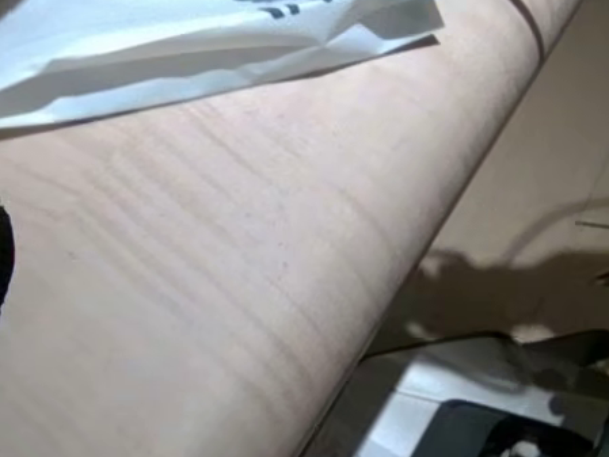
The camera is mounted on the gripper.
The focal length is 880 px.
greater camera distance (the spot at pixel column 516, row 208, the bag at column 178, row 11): the spot at pixel column 516, row 208
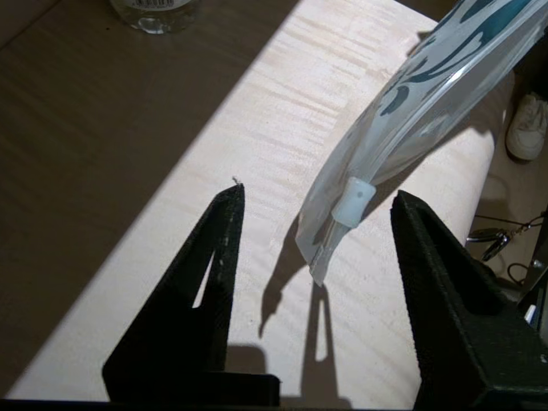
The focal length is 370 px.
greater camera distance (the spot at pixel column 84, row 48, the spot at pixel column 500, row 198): the spot at pixel column 500, row 198
